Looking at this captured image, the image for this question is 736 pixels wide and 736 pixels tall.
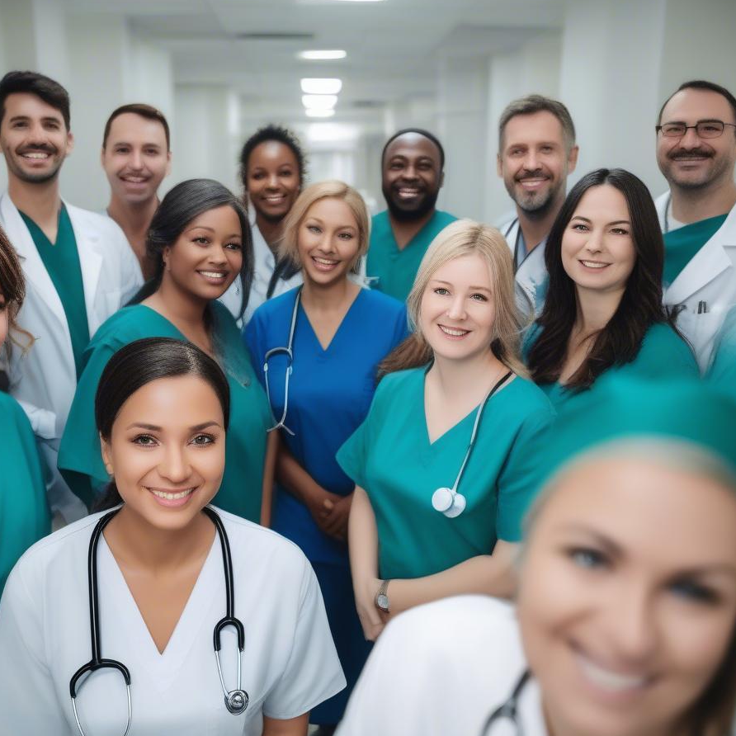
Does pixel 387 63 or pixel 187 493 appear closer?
pixel 187 493

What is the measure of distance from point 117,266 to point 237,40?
416 cm

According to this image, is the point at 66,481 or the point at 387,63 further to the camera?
the point at 387,63

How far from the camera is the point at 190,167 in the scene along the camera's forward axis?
798cm

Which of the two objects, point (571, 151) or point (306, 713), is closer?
point (306, 713)

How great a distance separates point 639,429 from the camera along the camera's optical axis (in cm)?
46

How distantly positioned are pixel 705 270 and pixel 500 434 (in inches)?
38.7

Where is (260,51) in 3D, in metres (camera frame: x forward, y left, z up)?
(6.05, 0.94, 2.77)

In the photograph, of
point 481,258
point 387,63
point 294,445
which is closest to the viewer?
point 481,258

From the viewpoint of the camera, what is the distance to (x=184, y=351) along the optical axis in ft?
3.61

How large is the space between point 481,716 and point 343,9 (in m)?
4.73

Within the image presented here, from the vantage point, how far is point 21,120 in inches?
81.7

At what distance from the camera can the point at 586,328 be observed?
1566 mm

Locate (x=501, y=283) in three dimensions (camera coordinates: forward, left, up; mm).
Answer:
(1347, -258, 164)

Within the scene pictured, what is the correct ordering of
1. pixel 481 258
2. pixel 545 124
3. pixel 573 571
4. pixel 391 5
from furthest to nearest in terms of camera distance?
pixel 391 5, pixel 545 124, pixel 481 258, pixel 573 571

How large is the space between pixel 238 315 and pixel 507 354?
0.97 meters

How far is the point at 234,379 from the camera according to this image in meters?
1.59

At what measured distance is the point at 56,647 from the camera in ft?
3.16

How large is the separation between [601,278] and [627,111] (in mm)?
2573

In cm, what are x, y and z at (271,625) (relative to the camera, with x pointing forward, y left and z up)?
(102, 14, -38)

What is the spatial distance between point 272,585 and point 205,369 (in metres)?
0.35

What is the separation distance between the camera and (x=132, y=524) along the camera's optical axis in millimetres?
1053

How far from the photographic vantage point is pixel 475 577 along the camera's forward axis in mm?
1276
